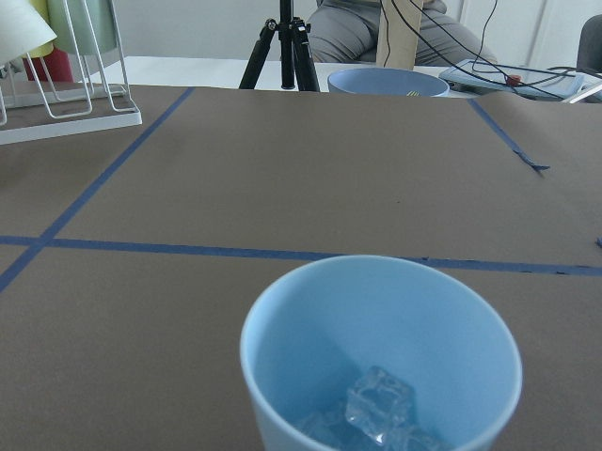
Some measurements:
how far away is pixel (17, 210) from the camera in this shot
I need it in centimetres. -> The z-distance from the camera to pixel (17, 210) is 34.2 cm.
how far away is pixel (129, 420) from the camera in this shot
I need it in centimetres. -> The z-distance from the camera to pixel (129, 420) is 19.6 cm.
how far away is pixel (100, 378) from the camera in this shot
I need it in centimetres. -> The z-distance from the camera to pixel (100, 378) is 21.4 cm.
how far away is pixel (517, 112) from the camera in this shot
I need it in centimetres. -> The z-distance from the camera to pixel (517, 112) is 57.6 cm.
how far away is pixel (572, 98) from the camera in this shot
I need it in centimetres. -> The z-distance from the camera to pixel (572, 98) is 88.1 cm.
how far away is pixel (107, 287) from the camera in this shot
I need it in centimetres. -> The z-distance from the camera to pixel (107, 287) is 27.0 cm.
